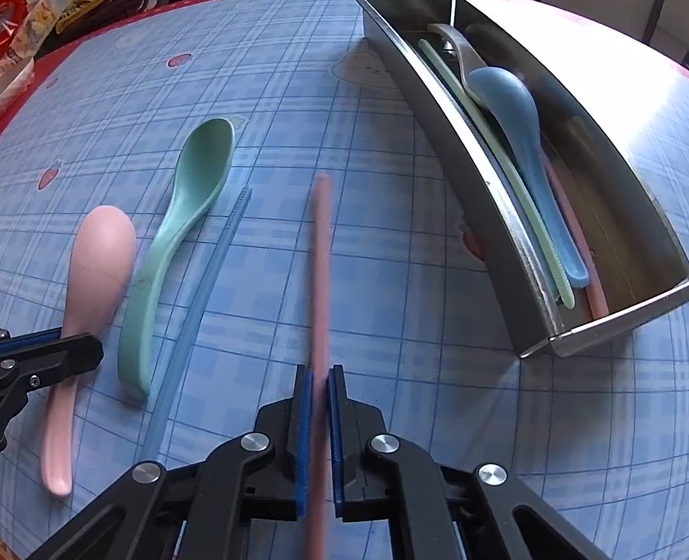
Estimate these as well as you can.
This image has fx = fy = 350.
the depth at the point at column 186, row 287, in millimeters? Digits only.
152
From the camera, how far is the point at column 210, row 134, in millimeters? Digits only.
168
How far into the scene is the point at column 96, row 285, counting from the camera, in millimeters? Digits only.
128
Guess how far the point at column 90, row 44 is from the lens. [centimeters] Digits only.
34.8
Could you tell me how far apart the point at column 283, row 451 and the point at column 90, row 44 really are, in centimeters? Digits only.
62.6
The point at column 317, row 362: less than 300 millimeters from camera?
Yes.
